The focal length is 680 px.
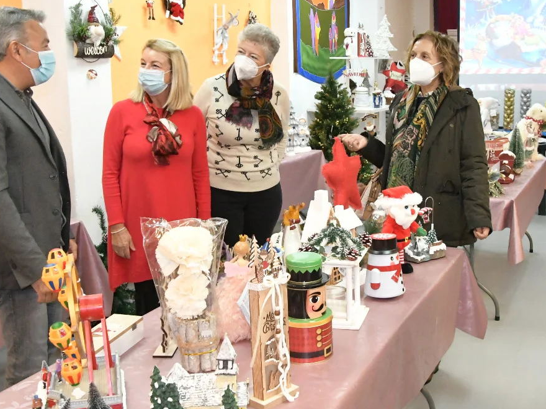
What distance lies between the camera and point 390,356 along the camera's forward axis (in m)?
1.73

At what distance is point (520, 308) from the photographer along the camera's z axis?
4006mm

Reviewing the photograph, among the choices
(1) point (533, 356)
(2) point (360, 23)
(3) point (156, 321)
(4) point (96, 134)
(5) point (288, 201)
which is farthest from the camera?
(2) point (360, 23)

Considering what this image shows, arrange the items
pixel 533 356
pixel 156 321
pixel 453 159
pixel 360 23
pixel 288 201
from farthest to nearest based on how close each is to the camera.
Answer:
1. pixel 360 23
2. pixel 288 201
3. pixel 533 356
4. pixel 453 159
5. pixel 156 321

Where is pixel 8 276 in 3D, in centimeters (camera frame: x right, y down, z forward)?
(-78, 21, 211)

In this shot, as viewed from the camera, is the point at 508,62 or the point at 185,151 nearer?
the point at 185,151

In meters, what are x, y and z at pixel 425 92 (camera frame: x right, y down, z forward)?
(0.62, -0.46, 2.68)

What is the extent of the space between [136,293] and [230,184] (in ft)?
1.92

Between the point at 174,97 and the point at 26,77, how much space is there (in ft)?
2.08

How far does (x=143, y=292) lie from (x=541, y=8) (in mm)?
6535

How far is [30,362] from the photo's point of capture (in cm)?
213

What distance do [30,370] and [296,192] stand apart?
337cm

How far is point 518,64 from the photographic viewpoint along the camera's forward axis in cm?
770

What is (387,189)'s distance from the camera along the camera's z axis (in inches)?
87.2

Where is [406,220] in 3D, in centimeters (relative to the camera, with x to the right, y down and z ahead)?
(43, 5, 214)

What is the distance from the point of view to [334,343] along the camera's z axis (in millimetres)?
1701

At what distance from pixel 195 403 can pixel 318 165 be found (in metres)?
4.39

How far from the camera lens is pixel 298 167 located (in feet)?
17.4

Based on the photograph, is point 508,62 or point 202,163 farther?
point 508,62

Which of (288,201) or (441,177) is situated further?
(288,201)

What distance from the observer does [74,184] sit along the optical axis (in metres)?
3.98

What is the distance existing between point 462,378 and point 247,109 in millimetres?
1586

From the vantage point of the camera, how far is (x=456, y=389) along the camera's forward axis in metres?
3.03
